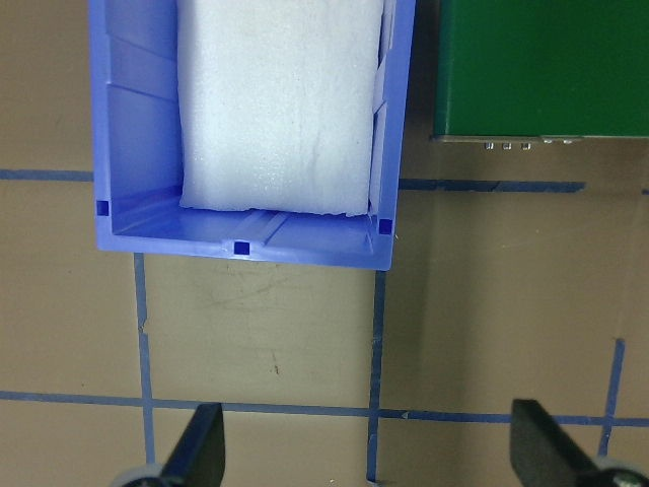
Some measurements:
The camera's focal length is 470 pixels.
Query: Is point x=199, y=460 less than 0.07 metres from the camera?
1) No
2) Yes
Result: 1) No
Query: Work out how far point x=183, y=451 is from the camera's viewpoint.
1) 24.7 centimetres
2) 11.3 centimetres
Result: 2) 11.3 centimetres
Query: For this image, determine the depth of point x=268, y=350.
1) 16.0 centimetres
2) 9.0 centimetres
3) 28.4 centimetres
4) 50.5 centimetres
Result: 4) 50.5 centimetres
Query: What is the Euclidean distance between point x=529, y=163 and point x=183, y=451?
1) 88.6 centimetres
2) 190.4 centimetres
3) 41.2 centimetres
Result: 3) 41.2 centimetres
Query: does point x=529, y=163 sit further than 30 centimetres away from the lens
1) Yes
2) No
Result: 1) Yes
